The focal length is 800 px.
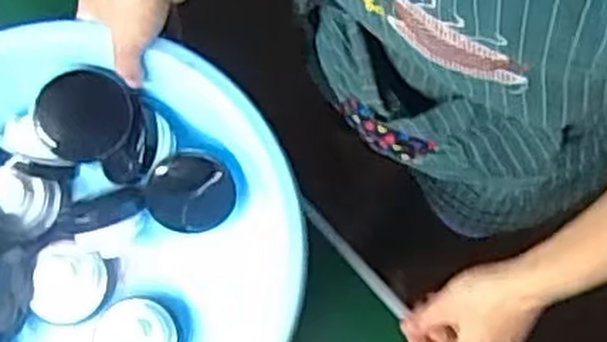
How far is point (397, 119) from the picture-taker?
58.9cm

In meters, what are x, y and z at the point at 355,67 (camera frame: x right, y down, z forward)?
(0.040, -0.079, 0.609)

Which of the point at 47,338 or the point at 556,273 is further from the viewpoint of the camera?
the point at 47,338

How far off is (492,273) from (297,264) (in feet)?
0.48

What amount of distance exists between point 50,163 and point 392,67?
1.075 ft

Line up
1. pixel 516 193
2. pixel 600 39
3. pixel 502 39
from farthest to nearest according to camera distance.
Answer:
1. pixel 516 193
2. pixel 502 39
3. pixel 600 39

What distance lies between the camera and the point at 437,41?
1.384 feet

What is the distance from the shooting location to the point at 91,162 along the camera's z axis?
0.74 m

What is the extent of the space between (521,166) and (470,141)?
0.04 metres

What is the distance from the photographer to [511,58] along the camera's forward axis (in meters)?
0.39

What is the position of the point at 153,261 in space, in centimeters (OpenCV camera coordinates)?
(-13.6, 8.3, 73.4)

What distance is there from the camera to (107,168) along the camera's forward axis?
0.73m

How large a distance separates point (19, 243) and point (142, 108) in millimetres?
161

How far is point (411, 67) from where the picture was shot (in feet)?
1.94

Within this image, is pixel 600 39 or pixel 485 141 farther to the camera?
pixel 485 141

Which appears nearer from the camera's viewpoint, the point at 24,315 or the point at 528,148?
the point at 528,148

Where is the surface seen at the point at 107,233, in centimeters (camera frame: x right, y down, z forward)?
(-17.6, 5.6, 72.6)

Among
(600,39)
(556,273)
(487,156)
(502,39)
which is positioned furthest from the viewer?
(487,156)

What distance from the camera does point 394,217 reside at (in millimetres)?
1101

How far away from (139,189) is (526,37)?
44.1cm

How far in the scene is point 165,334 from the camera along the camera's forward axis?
2.314 feet

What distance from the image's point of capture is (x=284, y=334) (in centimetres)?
60.2

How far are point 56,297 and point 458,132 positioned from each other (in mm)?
381
